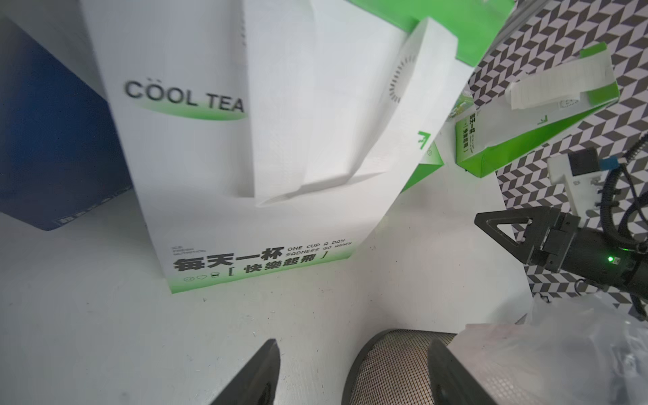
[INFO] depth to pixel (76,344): 0.200 m
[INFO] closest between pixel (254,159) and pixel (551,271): Pixel (254,159)
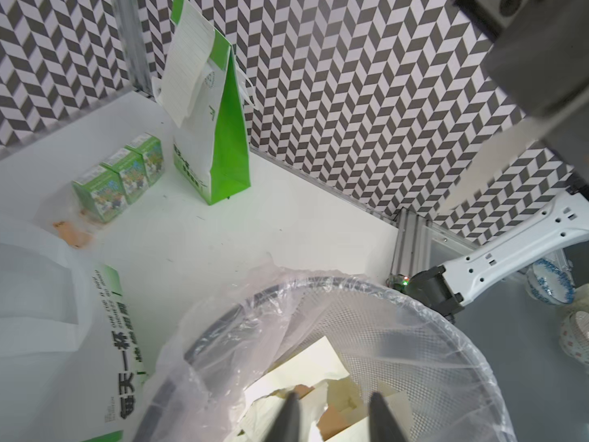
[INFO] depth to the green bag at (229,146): 0.483 m
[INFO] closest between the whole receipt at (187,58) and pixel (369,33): The whole receipt at (187,58)
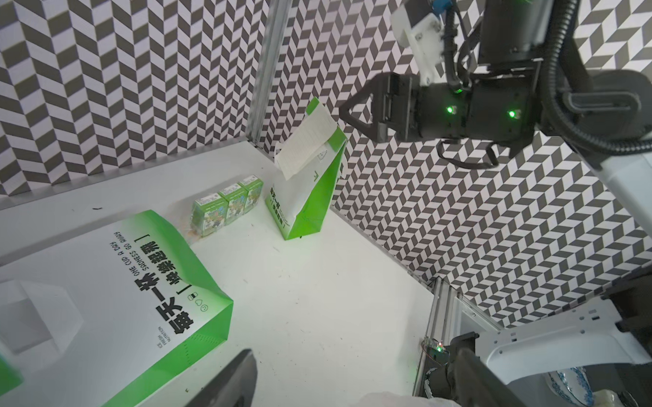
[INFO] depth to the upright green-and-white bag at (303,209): 0.541 m
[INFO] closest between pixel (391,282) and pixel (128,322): Pixel (128,322)
